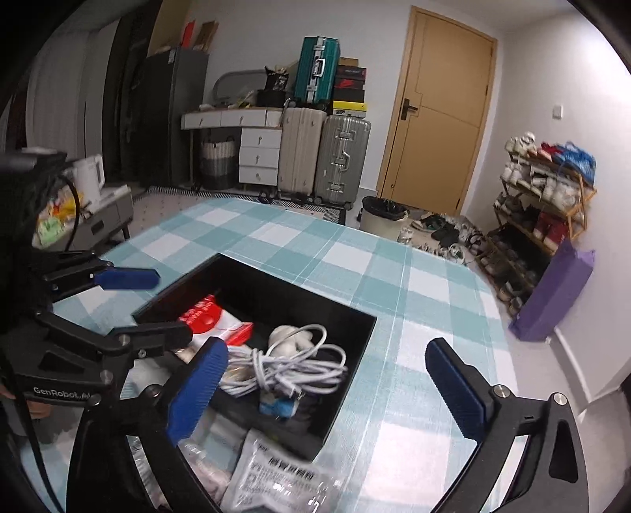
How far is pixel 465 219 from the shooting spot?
217.7cm

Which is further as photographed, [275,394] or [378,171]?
[378,171]

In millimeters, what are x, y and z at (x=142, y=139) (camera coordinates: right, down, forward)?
(-1834, -1329, 1595)

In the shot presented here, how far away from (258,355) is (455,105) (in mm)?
2552

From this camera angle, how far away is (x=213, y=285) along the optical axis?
24.3 centimetres

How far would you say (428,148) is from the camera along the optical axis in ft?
6.425

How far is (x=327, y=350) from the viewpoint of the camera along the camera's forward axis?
204 mm

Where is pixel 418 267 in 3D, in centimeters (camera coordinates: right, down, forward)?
(17.2, -1.0, 43.4)

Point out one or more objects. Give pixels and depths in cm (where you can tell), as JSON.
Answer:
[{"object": "clear printed plastic pouch", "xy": [276, 480]}, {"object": "small pale plush toy", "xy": [286, 337], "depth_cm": 21.0}, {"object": "coiled white charging cable", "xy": [284, 369]}]

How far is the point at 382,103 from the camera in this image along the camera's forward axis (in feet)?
5.851

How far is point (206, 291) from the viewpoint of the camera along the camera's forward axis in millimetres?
234

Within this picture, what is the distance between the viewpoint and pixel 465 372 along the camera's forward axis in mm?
78

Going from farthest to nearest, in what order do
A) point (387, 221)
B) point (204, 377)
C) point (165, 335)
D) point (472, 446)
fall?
point (387, 221) > point (472, 446) > point (165, 335) > point (204, 377)

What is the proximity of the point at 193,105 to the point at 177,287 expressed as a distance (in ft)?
8.182

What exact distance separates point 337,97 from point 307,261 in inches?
68.96

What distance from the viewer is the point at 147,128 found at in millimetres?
1527

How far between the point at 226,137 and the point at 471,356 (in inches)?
93.15
